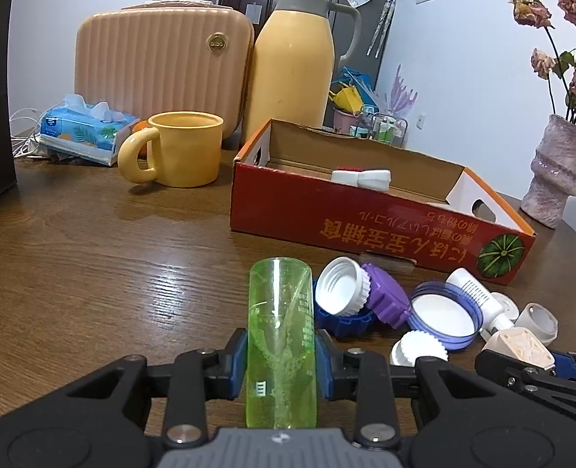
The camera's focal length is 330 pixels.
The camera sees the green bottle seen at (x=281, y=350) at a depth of 12.7 cm.
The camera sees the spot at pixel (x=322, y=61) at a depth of 48.1 cm.
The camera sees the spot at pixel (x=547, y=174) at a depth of 53.8 cm.
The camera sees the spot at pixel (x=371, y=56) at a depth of 266.3 cm.
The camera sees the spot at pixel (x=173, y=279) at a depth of 24.5 cm.
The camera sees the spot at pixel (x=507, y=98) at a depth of 100.3 cm.
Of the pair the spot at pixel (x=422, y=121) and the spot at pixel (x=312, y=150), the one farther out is the spot at pixel (x=422, y=121).
